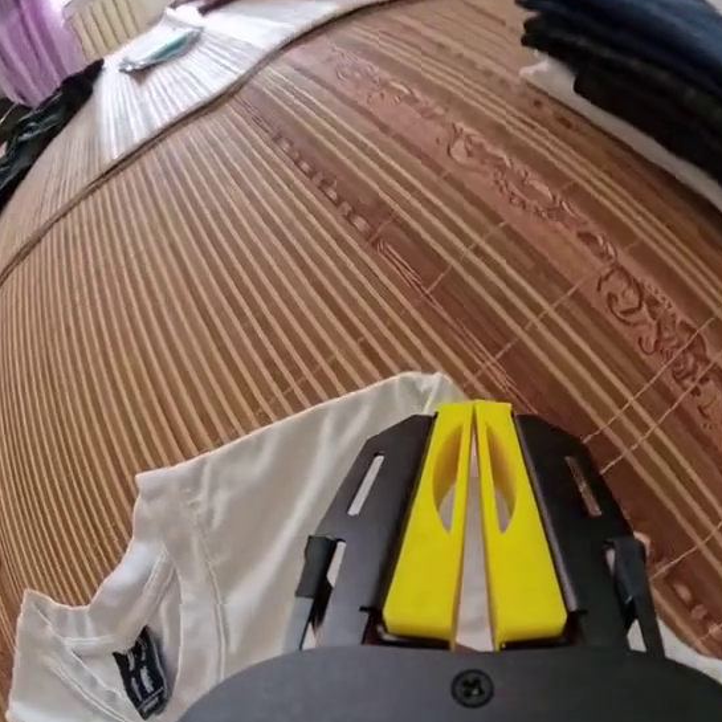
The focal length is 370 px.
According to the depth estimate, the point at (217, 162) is thirty-seven centimetres from the camera.
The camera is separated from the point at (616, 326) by twenty centimetres.
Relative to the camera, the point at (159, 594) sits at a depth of twenty-one centimetres.
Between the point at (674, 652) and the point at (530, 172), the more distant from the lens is the point at (530, 172).
